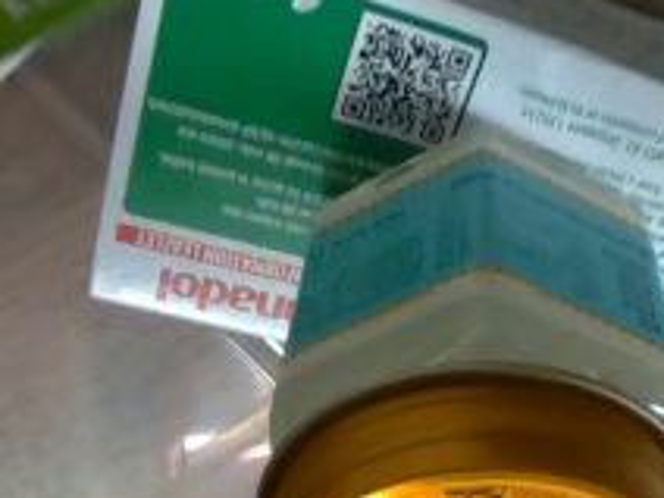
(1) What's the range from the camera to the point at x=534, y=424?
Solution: 8.3 cm
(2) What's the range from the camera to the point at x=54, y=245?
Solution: 17.0 cm
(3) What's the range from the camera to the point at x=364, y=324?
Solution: 9.9 cm
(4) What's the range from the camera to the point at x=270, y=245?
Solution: 12.8 cm
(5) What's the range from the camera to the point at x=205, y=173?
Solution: 12.5 cm
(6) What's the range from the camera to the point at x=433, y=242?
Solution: 10.4 cm
